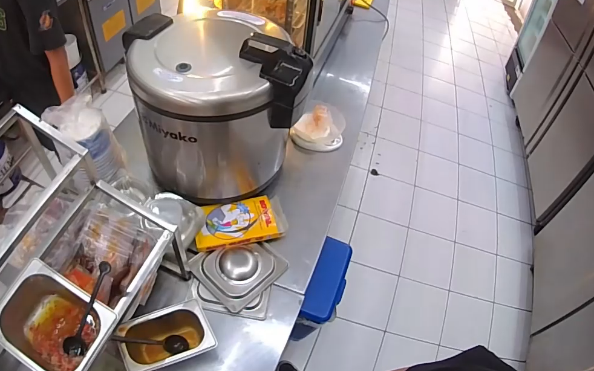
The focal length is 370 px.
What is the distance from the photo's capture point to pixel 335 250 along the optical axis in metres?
1.27

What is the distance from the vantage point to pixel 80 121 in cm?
72.2

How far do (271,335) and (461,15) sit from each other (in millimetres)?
4435

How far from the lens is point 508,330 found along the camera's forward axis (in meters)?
1.70

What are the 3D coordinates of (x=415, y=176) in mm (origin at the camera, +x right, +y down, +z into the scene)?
(736, -42, 2221)

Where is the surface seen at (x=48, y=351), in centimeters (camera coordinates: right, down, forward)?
(-40.4, 30.8, 49.0)

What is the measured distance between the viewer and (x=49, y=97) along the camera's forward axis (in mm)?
986

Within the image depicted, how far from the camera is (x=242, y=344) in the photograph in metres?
0.74

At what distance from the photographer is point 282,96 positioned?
0.71m

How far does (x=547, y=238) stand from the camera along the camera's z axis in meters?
1.74

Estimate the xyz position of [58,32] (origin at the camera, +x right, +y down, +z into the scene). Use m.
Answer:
(-0.703, -0.449, 0.868)

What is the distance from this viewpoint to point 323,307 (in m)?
1.18

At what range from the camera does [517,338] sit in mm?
1649
